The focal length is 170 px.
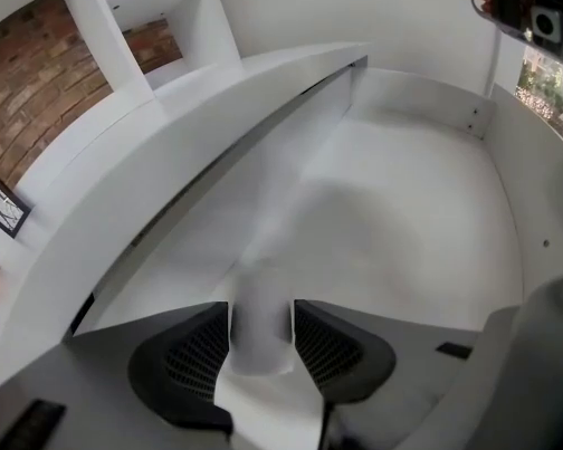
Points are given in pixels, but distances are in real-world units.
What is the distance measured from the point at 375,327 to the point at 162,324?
3.31 inches

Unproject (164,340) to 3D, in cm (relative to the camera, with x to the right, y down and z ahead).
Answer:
(-3.8, 4.0, 4.4)

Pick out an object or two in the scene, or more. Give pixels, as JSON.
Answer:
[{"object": "small pale cylinder", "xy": [261, 314]}]

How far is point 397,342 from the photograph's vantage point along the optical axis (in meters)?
0.045

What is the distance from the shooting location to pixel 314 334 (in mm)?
75

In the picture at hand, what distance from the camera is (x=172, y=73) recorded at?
1.203 ft

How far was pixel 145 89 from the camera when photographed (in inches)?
8.55

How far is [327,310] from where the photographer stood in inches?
3.19

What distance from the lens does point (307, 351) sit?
0.079 metres

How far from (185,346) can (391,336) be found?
7.3 centimetres

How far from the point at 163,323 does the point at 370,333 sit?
8.0cm

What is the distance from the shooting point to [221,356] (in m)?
0.076

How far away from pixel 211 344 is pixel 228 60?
0.608 m

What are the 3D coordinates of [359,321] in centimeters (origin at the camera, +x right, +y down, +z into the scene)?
(3.4, 4.1, 6.5)

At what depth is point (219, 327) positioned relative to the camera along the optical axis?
0.076m
